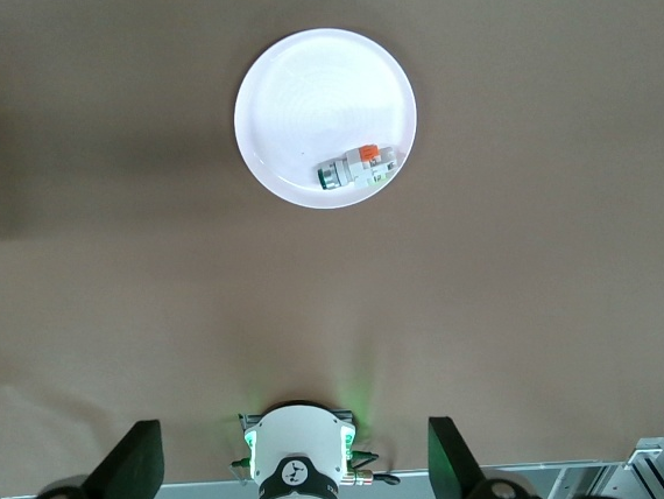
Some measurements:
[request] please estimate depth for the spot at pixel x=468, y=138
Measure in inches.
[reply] 19.5
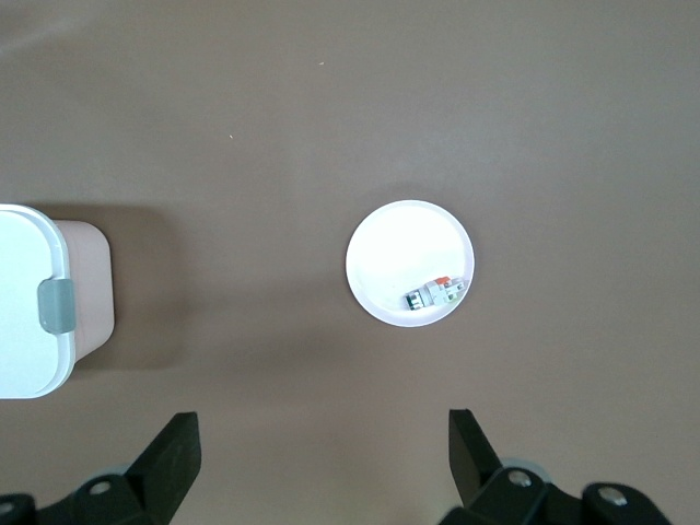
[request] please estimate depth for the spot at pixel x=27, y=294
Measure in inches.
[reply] 19.6
